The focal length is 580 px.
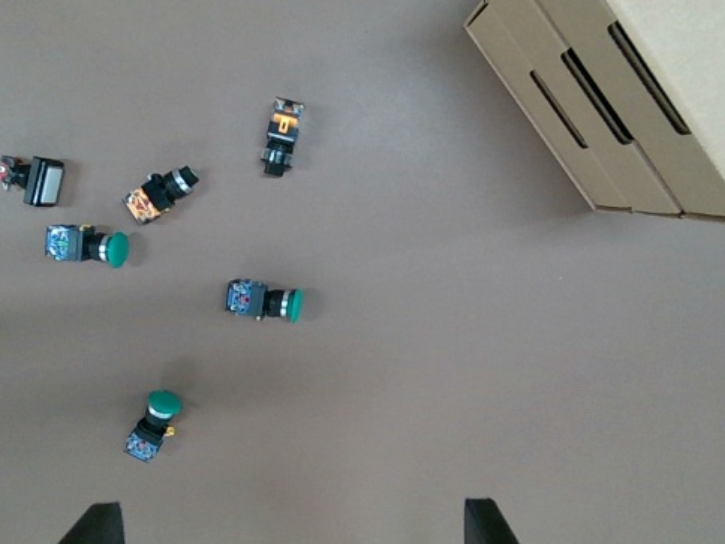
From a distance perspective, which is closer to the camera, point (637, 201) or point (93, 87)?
point (637, 201)

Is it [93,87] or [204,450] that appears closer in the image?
[93,87]

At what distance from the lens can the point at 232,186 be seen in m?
0.624

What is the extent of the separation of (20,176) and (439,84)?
17.72 inches

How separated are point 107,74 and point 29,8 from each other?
100 mm

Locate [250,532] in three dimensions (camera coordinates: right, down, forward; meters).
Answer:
(-0.136, 0.319, 0.686)

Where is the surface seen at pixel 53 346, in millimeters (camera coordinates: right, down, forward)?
(-354, 85, 640)

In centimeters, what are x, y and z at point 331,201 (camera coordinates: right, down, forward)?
(-3.4, -7.6, 63.2)

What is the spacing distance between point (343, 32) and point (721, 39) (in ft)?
1.141

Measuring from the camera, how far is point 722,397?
68.7cm

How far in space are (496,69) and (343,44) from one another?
160 millimetres

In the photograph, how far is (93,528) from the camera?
128mm

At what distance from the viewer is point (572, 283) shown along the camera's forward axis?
658 millimetres

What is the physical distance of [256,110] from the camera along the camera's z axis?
0.613m

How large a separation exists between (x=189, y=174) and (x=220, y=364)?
0.215 meters

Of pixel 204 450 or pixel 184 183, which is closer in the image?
pixel 184 183

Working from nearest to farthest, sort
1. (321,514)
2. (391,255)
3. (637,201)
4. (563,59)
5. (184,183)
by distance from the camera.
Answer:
(563,59)
(637,201)
(184,183)
(391,255)
(321,514)

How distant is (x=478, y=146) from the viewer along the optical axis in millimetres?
630

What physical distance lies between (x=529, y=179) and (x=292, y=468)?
0.425 meters

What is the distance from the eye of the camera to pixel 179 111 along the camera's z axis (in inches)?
23.97

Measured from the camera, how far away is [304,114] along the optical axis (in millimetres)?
616

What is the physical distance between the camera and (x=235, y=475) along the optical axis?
67.4 centimetres

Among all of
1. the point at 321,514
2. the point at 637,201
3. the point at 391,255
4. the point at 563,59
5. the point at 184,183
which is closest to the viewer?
the point at 563,59
